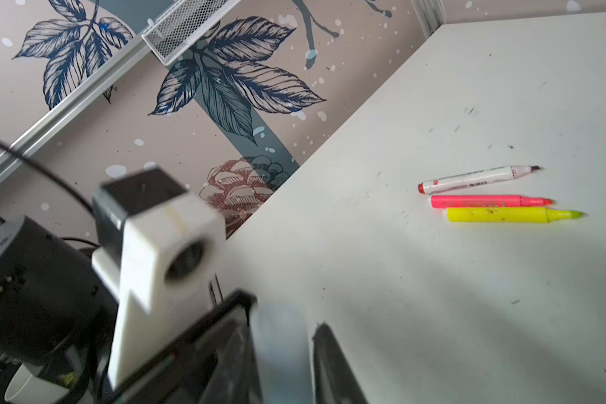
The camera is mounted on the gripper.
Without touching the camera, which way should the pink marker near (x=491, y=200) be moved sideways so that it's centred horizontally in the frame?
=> left
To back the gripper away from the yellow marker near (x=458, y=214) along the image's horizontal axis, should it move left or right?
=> left
